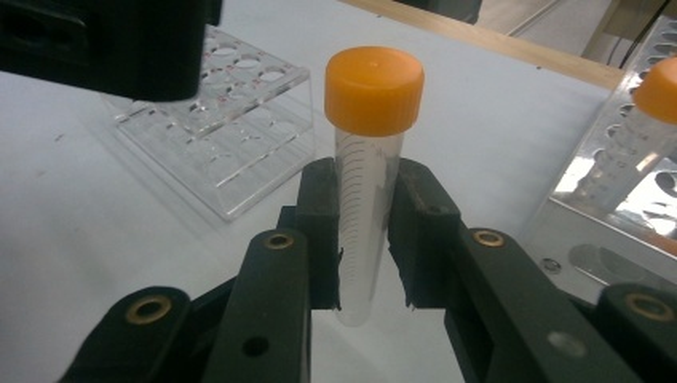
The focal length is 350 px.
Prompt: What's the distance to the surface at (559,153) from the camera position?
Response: Approximately 10.4 inches.

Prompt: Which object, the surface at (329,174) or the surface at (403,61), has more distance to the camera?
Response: The surface at (329,174) is further away.

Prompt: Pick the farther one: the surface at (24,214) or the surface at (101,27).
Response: The surface at (24,214).

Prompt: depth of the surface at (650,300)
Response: Somewhere near 2.4 inches.

